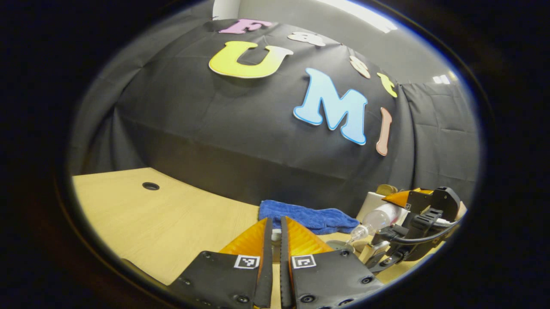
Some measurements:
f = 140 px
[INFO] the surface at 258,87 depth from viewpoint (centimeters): 47
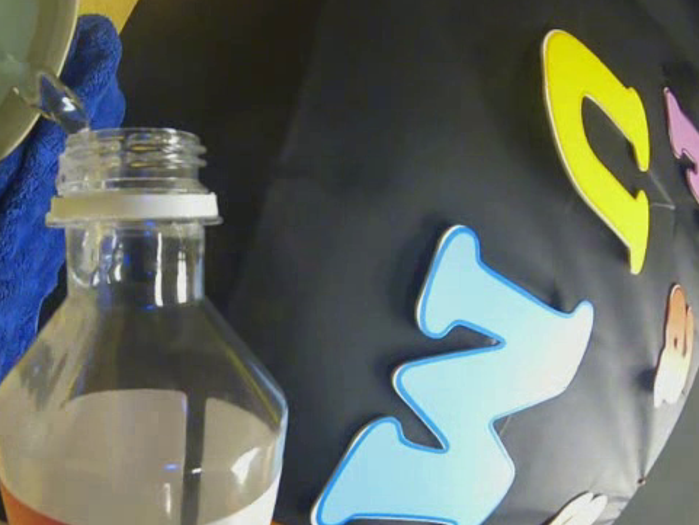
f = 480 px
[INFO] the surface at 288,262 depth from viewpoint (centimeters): 36
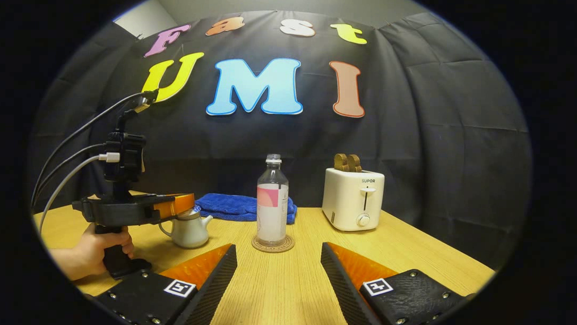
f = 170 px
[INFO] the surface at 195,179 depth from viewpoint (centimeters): 50
